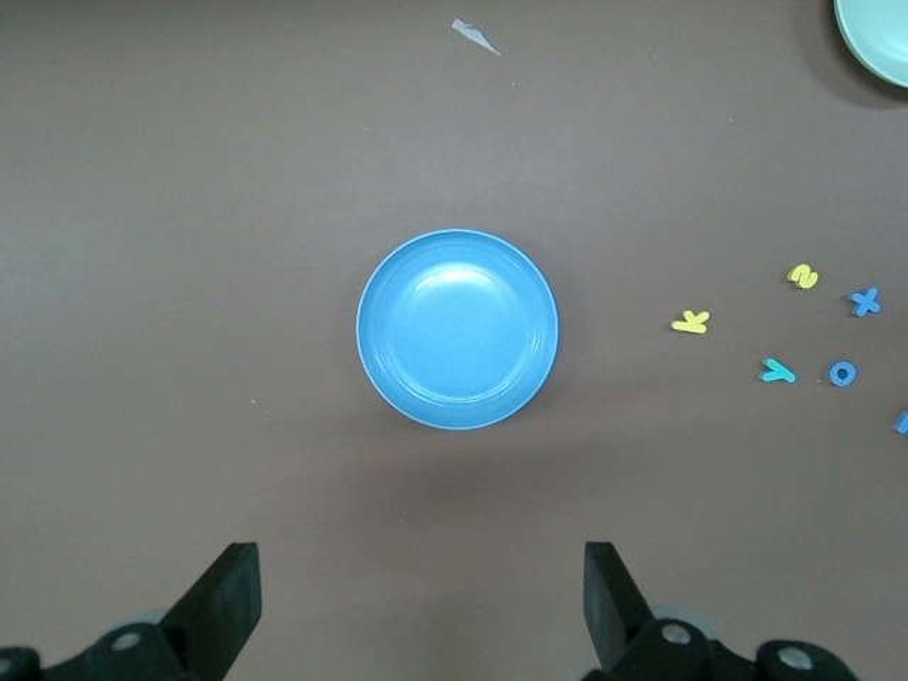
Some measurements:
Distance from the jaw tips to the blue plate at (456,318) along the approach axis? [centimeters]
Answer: 39.5 cm
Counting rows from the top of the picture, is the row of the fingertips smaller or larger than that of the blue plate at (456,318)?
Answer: larger
